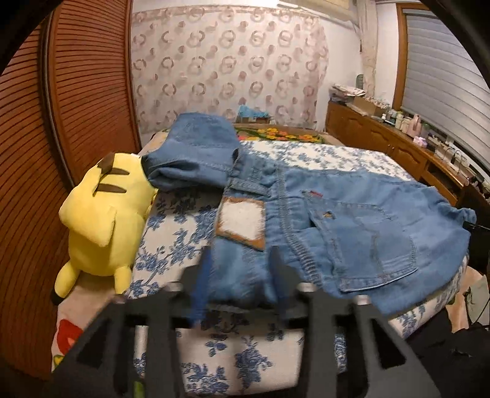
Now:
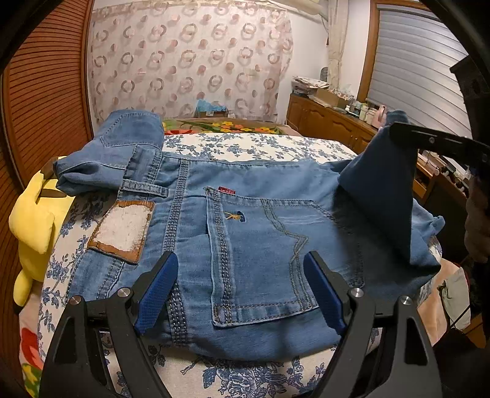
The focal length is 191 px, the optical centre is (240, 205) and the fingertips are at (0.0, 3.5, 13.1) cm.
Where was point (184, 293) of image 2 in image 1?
[318, 268]
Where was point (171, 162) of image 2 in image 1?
[268, 166]
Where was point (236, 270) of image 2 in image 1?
[343, 253]
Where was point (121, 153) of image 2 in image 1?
[214, 154]
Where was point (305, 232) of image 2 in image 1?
[377, 228]
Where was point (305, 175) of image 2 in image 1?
[367, 184]
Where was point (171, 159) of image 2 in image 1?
[269, 164]
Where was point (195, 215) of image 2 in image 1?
[302, 213]
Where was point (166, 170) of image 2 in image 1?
[265, 173]
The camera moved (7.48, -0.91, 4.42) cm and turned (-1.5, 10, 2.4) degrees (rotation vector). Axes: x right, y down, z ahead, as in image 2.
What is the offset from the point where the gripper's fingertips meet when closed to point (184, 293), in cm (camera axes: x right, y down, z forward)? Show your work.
In image 1: (318, 268)
Lens distortion: too large to triangulate
Depth by eye ≈ 11.2 cm
Right of the camera ≈ -3.7 cm
Down from the camera ≈ 5.8 cm
From the fingertips = (right, down, depth) - fingertips = (-3.7, 5.8, 11.2) - (0.0, 3.5, 13.1) = (-3.7, 2.3, -1.9) cm
Between the fingers? maybe
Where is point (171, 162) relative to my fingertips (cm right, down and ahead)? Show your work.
In image 1: (268, 166)
Lens distortion: too large to triangulate
Depth by eye ≈ 21.4 cm
Right of the camera ≈ -8.3 cm
Down from the camera ≈ -5.3 cm
From the fingertips = (right, down, depth) - fingertips = (-8.3, -5.3, 21.4) - (0.0, 3.5, 13.1) = (-8.3, -8.8, 8.3) cm
Between the fingers? no
